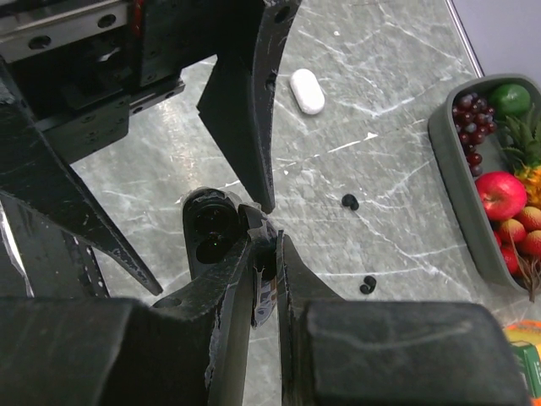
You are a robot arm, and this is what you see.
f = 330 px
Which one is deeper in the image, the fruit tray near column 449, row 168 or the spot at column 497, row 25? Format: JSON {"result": "spot at column 497, row 25"}
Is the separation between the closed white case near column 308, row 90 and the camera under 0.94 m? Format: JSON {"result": true}
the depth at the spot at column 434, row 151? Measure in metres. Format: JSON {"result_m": 0.561}
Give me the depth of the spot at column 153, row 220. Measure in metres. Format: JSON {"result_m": 0.392}
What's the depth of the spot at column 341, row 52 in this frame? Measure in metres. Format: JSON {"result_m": 0.533}
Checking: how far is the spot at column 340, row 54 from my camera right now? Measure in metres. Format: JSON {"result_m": 0.531}
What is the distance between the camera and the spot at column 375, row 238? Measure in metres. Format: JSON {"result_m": 0.494}
